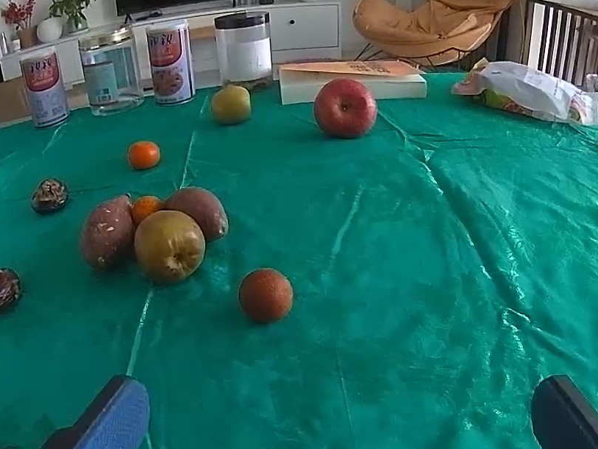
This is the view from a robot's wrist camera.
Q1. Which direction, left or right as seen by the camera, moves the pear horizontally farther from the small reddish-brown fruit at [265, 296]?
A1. left

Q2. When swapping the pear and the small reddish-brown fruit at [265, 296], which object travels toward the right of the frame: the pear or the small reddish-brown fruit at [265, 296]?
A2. the pear

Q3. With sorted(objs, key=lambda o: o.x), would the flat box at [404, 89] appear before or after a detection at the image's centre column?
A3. after

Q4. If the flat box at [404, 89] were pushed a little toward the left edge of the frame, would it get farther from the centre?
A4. no

